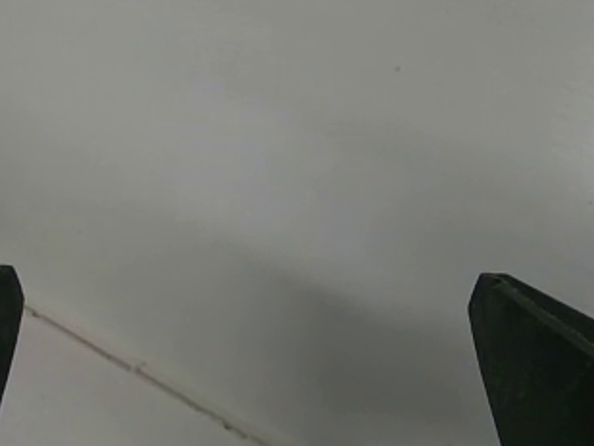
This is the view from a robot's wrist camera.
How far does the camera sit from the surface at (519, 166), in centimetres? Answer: 27.1cm.
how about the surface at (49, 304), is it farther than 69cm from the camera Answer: No.
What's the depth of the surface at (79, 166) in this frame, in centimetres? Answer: 36.0cm.
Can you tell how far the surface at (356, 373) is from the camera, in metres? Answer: 0.299m.
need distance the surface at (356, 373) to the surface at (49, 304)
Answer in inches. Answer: 6.4in.
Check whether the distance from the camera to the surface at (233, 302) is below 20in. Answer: Yes.
